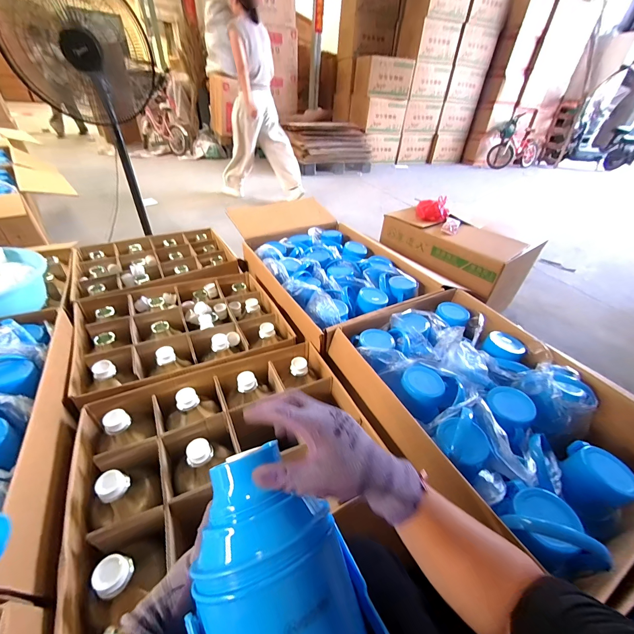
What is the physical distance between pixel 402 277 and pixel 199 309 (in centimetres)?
74.0

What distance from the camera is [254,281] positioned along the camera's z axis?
120.3 centimetres

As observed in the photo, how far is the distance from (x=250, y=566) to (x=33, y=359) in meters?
0.766

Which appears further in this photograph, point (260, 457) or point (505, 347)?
point (505, 347)

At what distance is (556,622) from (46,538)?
2.418 feet

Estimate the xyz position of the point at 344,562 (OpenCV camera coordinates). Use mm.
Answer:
(31, 273, 328)

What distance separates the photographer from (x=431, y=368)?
76.0 cm

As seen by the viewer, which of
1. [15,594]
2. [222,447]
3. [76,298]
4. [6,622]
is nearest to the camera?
[6,622]

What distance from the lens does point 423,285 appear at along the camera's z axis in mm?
1139

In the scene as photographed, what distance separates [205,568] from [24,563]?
40.8cm

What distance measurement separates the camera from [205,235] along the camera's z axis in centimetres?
149.9

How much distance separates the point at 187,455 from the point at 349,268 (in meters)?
0.861

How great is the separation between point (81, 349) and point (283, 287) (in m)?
0.626

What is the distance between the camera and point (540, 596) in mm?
288

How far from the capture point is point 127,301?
1032mm

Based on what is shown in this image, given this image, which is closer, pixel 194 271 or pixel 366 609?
pixel 366 609

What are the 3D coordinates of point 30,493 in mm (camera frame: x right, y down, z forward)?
(-498, 306, 513)

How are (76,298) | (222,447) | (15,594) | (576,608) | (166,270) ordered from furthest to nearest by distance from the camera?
(166,270)
(76,298)
(222,447)
(15,594)
(576,608)

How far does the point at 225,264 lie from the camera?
1.243 meters

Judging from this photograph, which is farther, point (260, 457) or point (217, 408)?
point (217, 408)

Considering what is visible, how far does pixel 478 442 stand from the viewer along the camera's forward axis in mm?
625

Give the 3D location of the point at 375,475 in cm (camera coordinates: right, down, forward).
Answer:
(5.7, 15.4, 28.7)

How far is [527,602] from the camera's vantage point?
0.288 m
